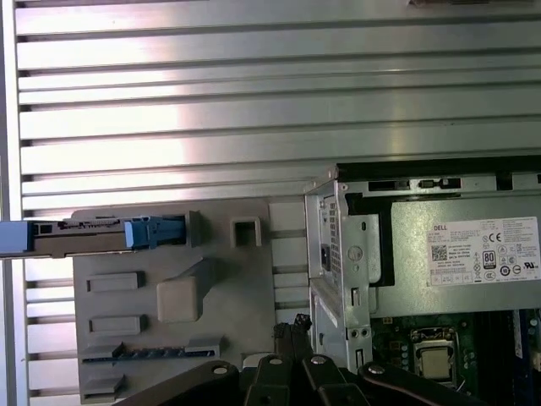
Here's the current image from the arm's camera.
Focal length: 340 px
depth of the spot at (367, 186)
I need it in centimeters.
21 centimeters from the camera.
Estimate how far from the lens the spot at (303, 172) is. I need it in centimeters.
The spot at (303, 172) sits about 38 centimeters away.
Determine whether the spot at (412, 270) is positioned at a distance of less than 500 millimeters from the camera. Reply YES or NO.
YES
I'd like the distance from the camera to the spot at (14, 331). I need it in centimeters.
Its depth is about 37 centimeters.
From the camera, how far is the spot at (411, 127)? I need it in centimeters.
Roughly 39 centimeters from the viewpoint.
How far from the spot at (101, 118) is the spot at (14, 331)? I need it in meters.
Just about 0.25 meters.
